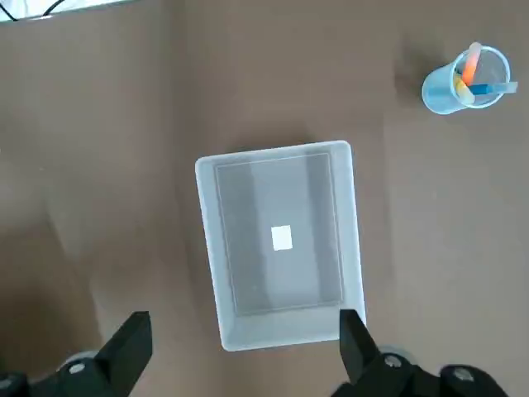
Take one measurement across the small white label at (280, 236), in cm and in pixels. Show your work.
Actual span ≈ 4.6 cm
Edges: (280, 225), (282, 249)
Span in pixels = sqrt((282 - 280)^2 + (249 - 225)^2) = 24 px
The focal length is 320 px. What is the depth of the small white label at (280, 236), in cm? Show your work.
Distance = focal length * actual span / span in pixels = 320 * 4.6 / 24 = 61.3 cm
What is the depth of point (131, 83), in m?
0.571
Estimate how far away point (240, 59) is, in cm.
56.4
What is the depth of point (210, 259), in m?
0.510
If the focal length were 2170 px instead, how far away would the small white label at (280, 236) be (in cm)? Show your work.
Distance = focal length * actual span / span in pixels = 2170 * 4.6 / 24 = 415.9 cm
